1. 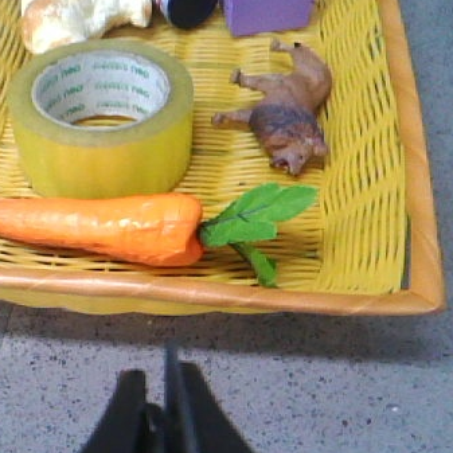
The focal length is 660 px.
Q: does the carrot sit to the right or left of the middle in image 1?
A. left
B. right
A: A
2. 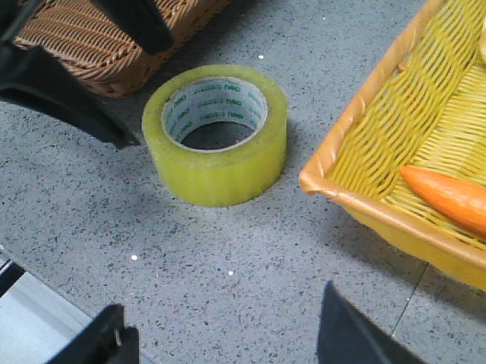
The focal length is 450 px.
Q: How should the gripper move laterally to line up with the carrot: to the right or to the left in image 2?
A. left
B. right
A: B
